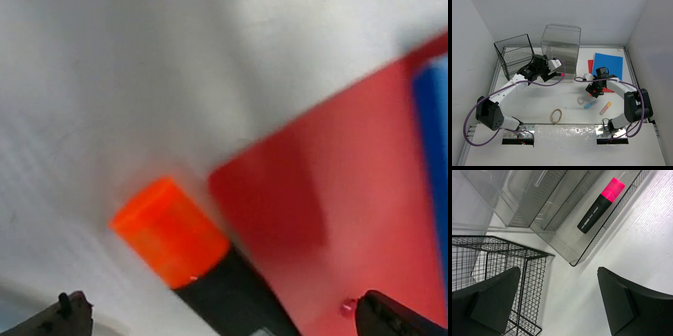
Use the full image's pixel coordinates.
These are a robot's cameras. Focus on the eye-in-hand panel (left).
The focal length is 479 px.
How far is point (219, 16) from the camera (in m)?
0.139
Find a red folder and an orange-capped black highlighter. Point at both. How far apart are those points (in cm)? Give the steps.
Red folder: pixel (344, 195), depth: about 16.7 cm
Orange-capped black highlighter: pixel (210, 277), depth: about 16.2 cm
Difference in the image plane: about 5.4 cm
Depth difference = 16.7 - 16.2 = 0.5 cm
Straight-line distance = sqrt(difference in the image plane^2 + depth difference^2) = sqrt(5.4^2 + 0.5^2) = 5.4 cm
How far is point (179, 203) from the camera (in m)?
0.154
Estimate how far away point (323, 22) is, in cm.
14.3
